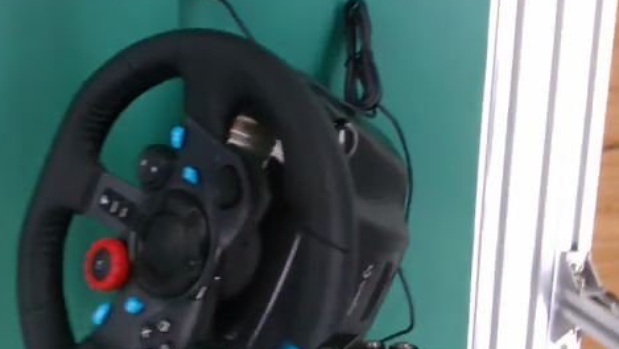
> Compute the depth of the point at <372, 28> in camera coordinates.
The point at <372, 28> sits about 54.3 cm away.
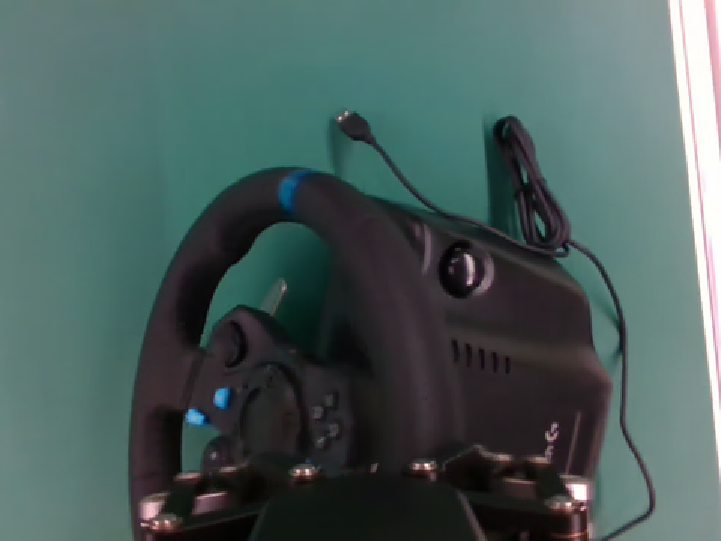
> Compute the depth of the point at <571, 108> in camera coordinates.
The point at <571, 108> sits about 52.8 cm away.
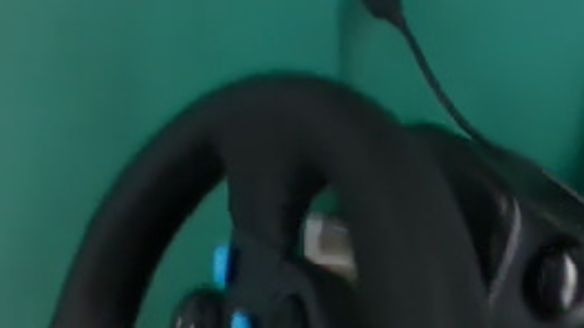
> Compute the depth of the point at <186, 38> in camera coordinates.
The point at <186, 38> sits about 51.5 cm away.
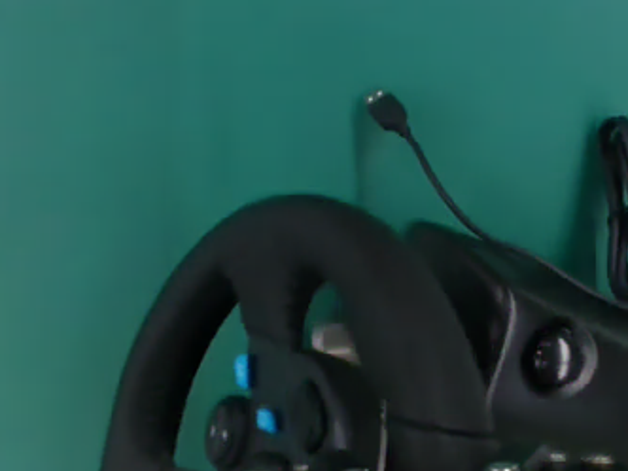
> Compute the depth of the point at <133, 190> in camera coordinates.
The point at <133, 190> sits about 50.4 cm away.
